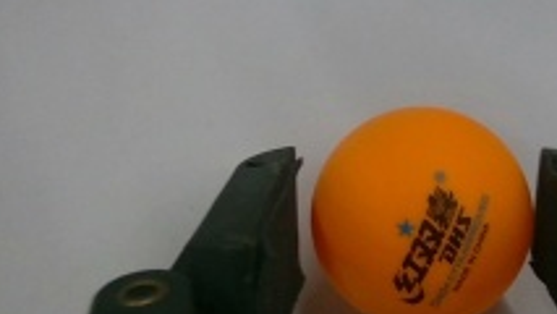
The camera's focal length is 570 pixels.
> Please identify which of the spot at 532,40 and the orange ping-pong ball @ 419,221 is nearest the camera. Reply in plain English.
Of the two, the spot at 532,40 and the orange ping-pong ball @ 419,221, the one nearest the camera is the orange ping-pong ball @ 419,221.
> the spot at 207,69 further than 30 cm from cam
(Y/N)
N
